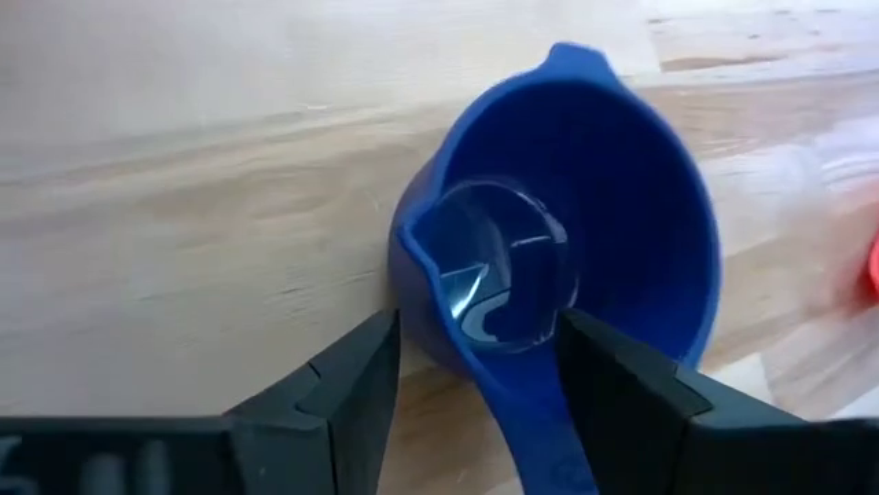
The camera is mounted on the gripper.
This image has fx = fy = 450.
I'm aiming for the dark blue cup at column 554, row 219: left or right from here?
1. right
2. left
1

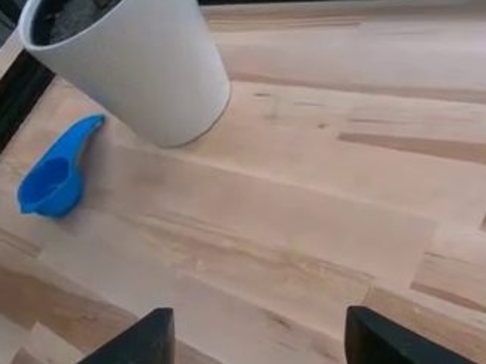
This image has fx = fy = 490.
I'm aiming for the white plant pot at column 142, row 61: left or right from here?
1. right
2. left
2

